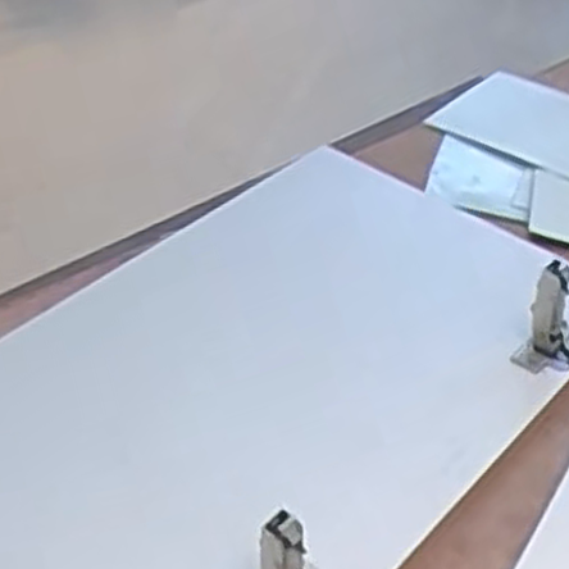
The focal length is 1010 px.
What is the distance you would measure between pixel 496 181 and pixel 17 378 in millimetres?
457

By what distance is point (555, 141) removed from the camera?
0.996 meters

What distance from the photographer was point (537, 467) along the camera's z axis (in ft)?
2.117

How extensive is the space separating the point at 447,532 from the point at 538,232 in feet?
1.068

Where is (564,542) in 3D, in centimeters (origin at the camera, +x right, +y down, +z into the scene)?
(16.5, 15.2, 58.9)

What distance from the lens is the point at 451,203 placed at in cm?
88.2

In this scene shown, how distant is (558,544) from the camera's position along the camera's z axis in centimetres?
58.8

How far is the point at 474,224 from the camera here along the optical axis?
0.825 m

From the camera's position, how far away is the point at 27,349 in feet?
2.257

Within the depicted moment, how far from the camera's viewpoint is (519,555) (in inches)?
23.14

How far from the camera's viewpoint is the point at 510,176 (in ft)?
2.996

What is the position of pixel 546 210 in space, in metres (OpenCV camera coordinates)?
(0.228, -0.064, 0.871)

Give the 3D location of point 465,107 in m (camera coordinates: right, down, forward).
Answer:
(0.187, -0.183, 1.033)

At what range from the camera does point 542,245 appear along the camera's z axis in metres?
0.828
